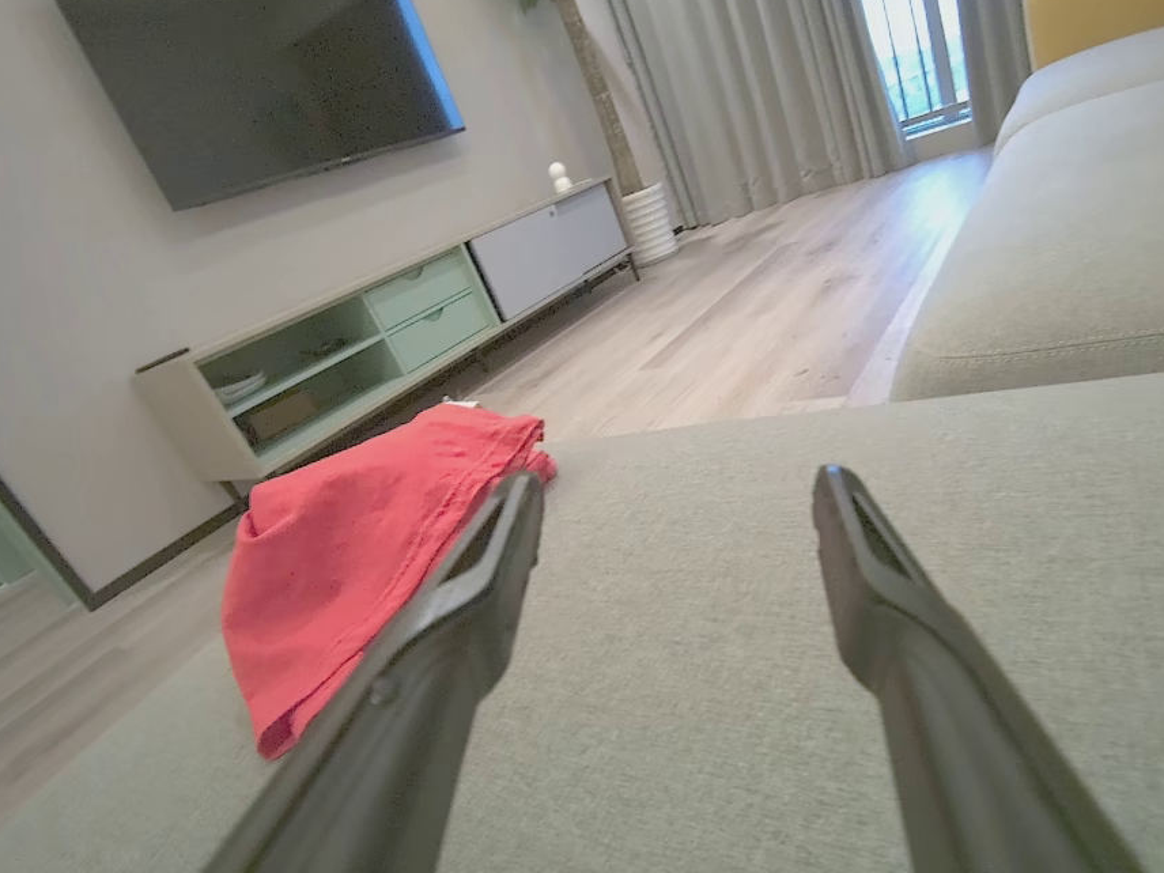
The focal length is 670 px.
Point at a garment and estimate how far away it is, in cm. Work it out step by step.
Position in the image: (355, 539)
Edge pixels: (229, 662), (477, 406)
Apparent size = √((477 − 229)² + (662 − 406)²) = 356 px
Actual size ≈ 21.9 cm
Distance = focal length × actual size ÷ apparent size = 670 × 21.9 ÷ 356 = 41.2 cm
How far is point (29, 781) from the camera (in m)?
1.151
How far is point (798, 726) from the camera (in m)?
0.222
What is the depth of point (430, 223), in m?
2.693
